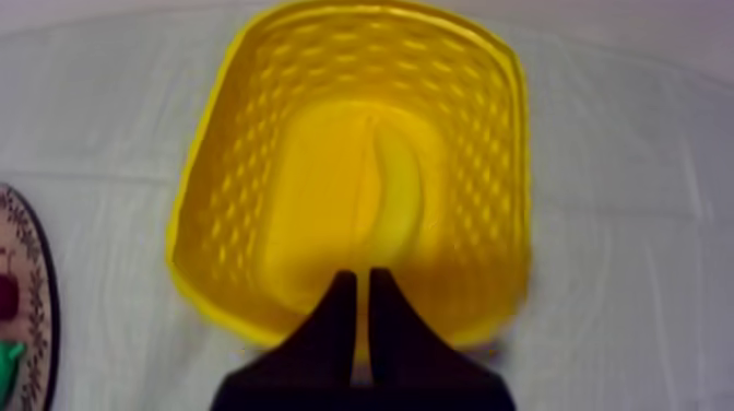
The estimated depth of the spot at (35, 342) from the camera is 25.0 cm.
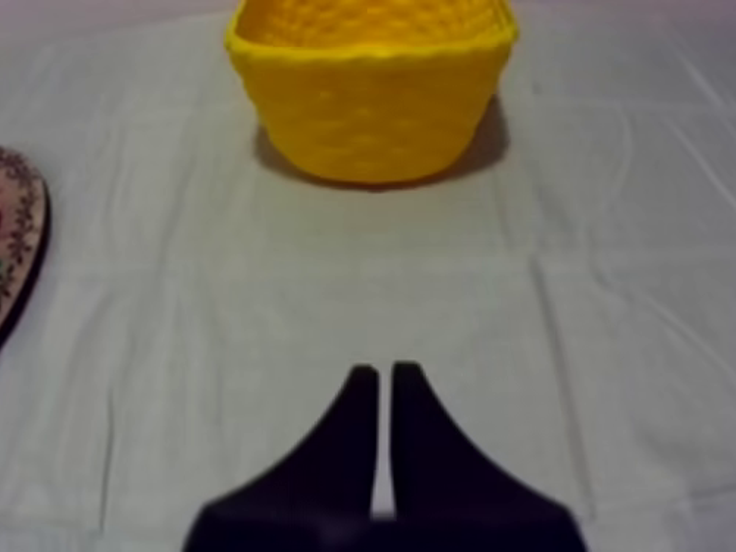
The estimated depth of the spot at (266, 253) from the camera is 34.2 cm.
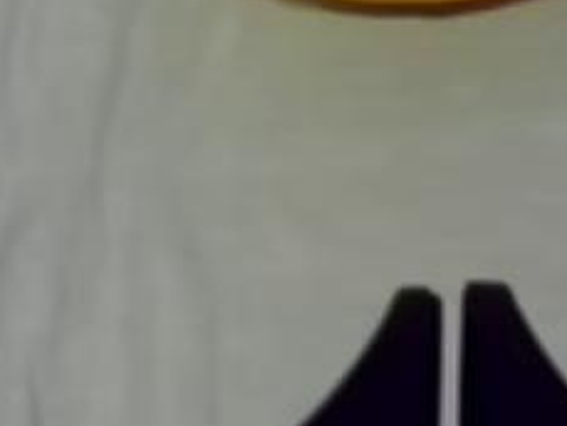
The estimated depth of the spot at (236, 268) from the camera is 32.2 cm.
